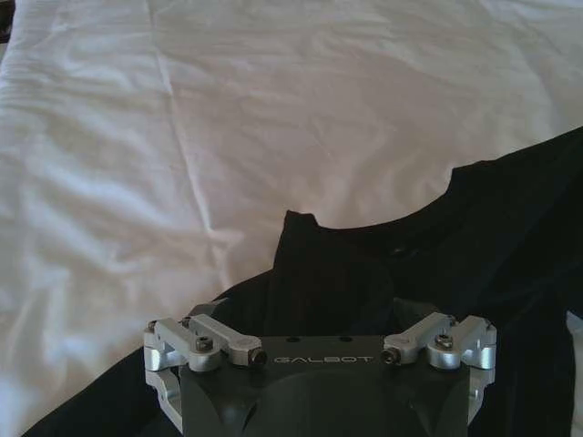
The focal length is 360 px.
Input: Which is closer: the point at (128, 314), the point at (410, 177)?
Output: the point at (128, 314)
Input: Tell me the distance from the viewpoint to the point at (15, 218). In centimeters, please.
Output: around 41.0 cm
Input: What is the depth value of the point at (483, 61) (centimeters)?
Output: around 59.6 cm
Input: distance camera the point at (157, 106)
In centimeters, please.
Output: around 53.0 cm
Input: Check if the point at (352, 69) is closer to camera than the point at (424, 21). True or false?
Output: true
